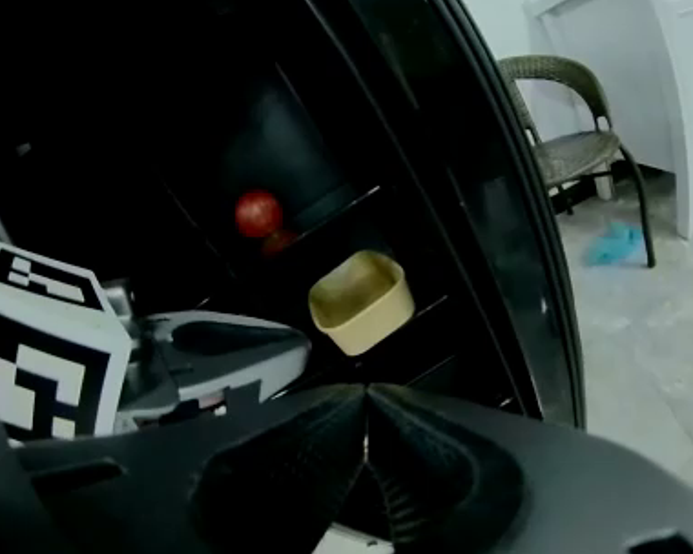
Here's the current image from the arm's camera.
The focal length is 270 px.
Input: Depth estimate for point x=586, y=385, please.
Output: 18.7 in
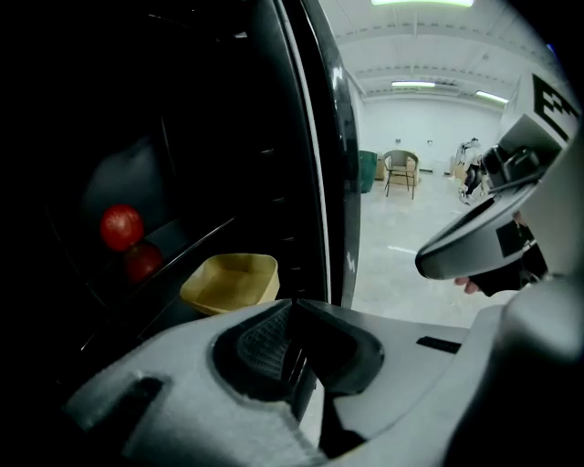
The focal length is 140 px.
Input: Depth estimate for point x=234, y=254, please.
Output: 10.0 in
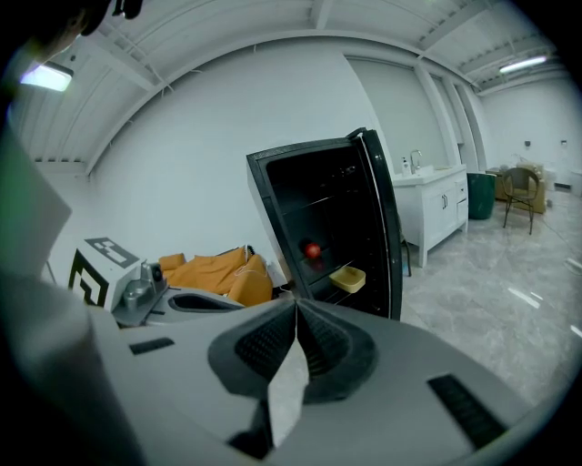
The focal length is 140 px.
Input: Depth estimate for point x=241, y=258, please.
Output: 45.5 in
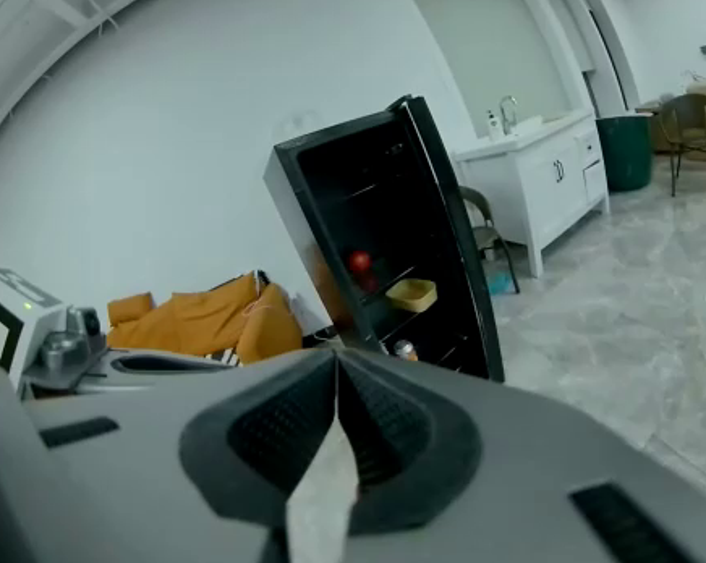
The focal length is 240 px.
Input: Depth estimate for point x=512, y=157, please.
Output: 39.6 in
